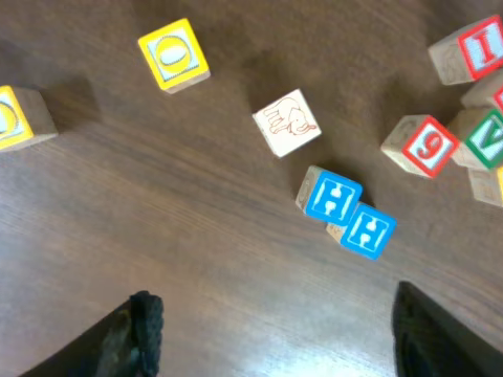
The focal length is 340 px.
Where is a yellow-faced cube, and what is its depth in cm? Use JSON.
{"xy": [171, 46], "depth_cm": 19.0}
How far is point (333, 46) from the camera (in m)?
0.230
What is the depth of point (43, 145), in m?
0.220
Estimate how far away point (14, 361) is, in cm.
24.4
